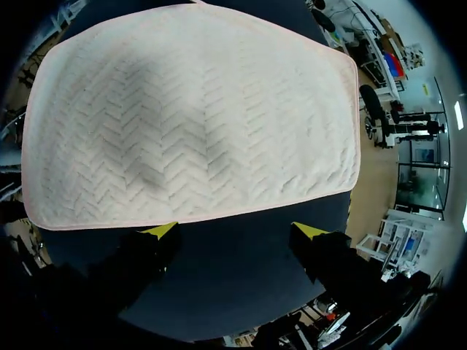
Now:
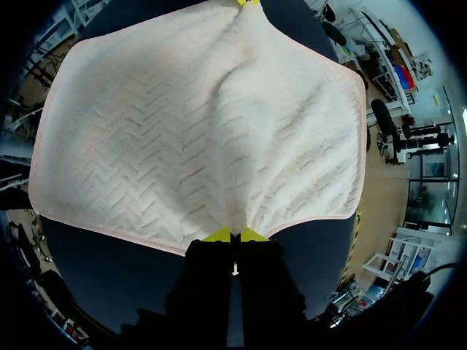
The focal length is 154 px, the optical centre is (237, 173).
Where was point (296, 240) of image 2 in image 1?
[297, 220]
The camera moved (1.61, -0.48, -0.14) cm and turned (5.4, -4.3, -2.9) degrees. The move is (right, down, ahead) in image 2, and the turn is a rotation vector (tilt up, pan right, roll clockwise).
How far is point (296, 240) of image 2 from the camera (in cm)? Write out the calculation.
Match in image 1: (297, 220)
Lens distortion: too large to triangulate
Estimated depth ~ 21.3 cm
